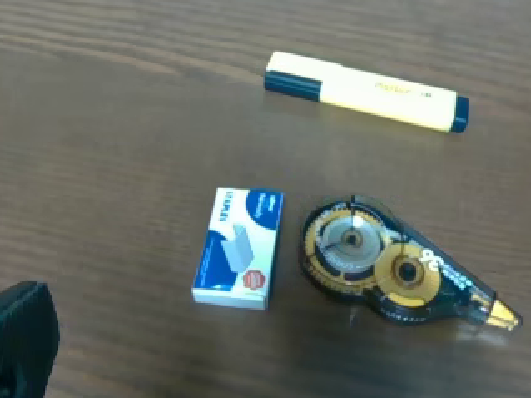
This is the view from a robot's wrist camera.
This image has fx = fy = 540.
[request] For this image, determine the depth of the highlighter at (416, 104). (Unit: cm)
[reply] ~30 centimeters.
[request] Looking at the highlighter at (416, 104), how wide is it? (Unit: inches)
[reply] ~1 inch.
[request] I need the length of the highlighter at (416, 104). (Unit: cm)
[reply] ~12 centimeters.
